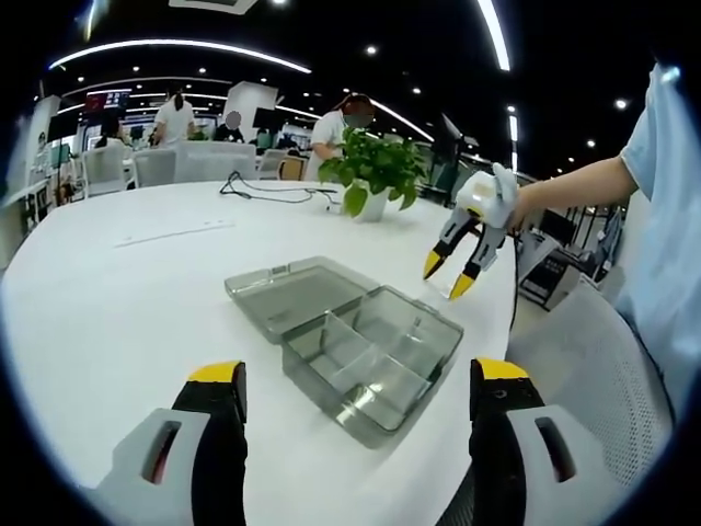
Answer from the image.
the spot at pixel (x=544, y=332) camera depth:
24 centimeters
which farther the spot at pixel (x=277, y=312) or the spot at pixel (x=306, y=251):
the spot at pixel (x=306, y=251)
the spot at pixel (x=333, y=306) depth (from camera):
26 centimeters
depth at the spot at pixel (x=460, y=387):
21 centimeters
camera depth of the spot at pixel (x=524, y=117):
278 centimeters
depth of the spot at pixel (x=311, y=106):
469 centimeters
